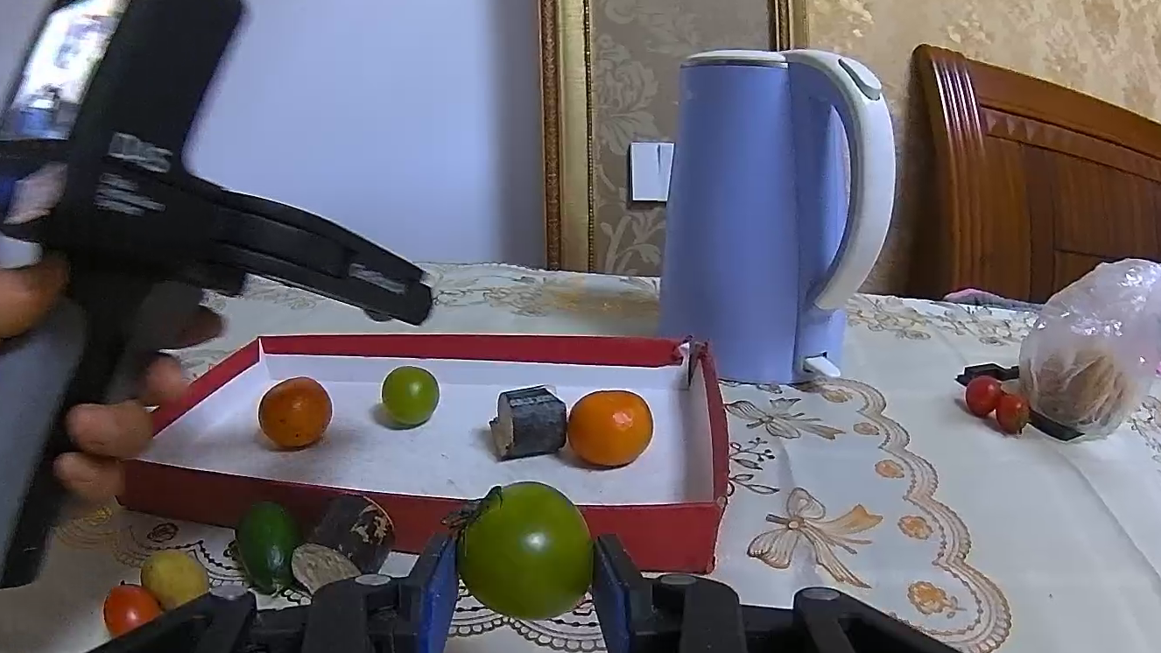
Question: With the camera held level facing north, which way from centre lies the blue kettle, east or west?
Answer: east

Question: With scissors working down from the picture's top, which of the yellow fruit at (173, 577) or the blue kettle do they reach first?
Answer: the blue kettle

Question: Which sideways nudge to the blue kettle is the risky one with the yellow fruit at (173, 577) nearby, left or right from the camera's view?
Answer: left

Question: Would a sticker reading 'bigger of the pair' be misplaced if it went on the green tomato at (524, 553) rather than the blue kettle?
Answer: yes

Question: Counting sideways only, which of the green tomato at (524, 553) or the yellow fruit at (173, 577) sits farther from the left side of the frame?
Answer: the green tomato

Question: Cutting away the image from the top down, is the blue kettle gone before the yellow fruit at (173, 577)?
Answer: yes

